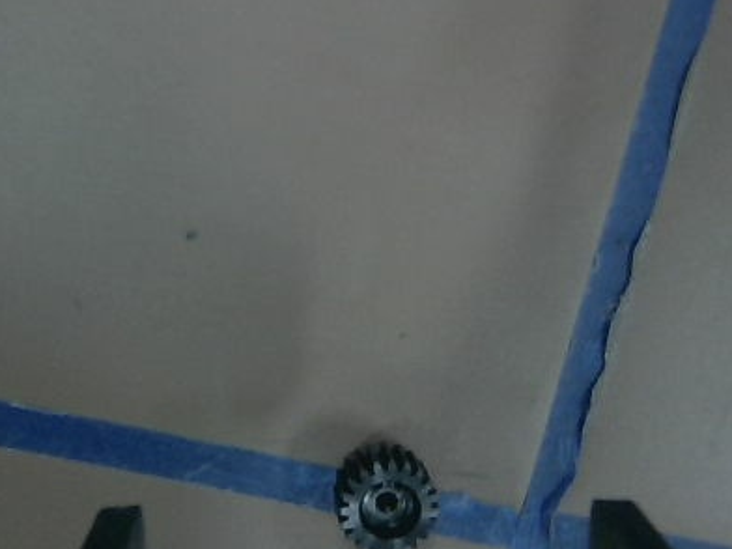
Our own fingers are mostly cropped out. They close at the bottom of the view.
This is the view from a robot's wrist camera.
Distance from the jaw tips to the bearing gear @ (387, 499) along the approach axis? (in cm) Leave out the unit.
3.1

